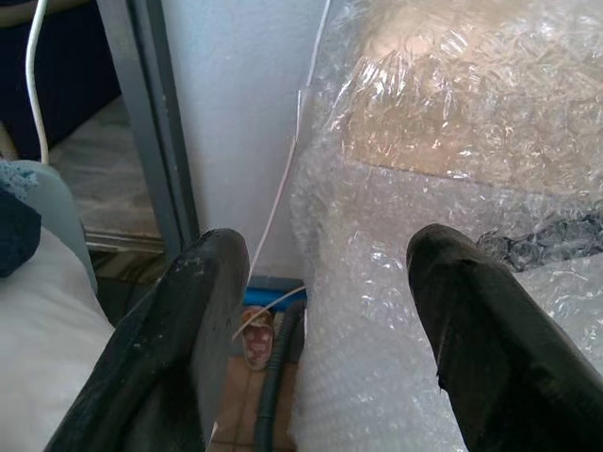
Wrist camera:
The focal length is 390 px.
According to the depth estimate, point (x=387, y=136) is 13.7 centimeters from the camera.
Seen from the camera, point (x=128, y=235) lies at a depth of 111.1 centimeters.
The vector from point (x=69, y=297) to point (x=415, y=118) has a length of 29.0 centimeters.
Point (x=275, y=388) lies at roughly 86.7 centimeters from the camera.
